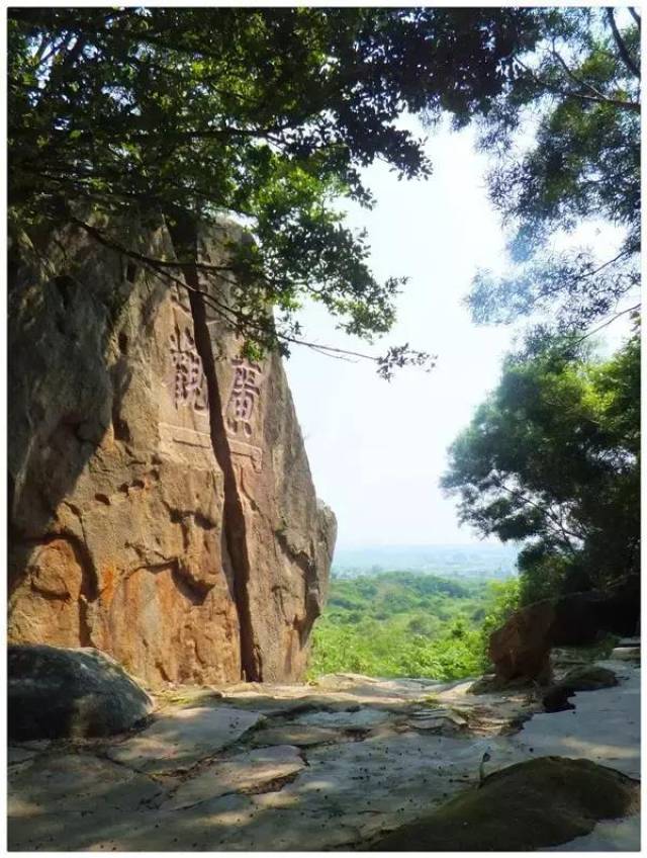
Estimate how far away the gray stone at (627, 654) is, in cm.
543.8
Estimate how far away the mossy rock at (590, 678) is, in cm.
450.8
